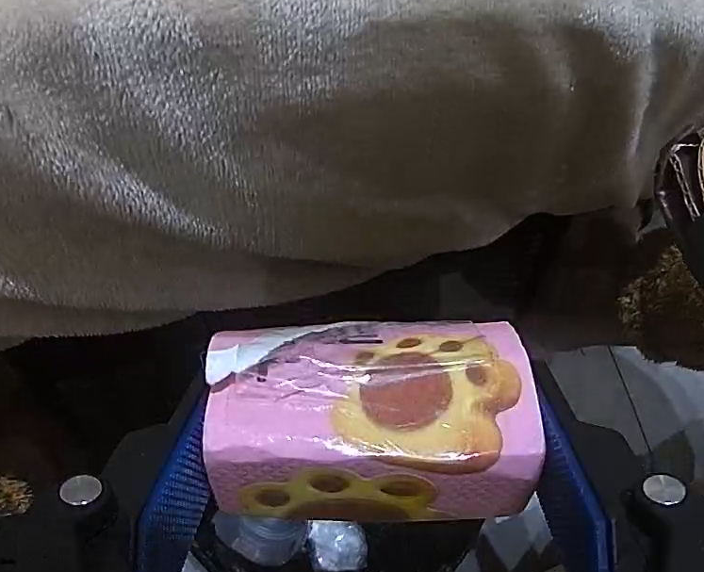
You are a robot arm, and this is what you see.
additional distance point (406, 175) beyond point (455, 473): 7.7 centimeters
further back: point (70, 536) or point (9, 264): point (9, 264)
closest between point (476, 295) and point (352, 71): point (352, 71)
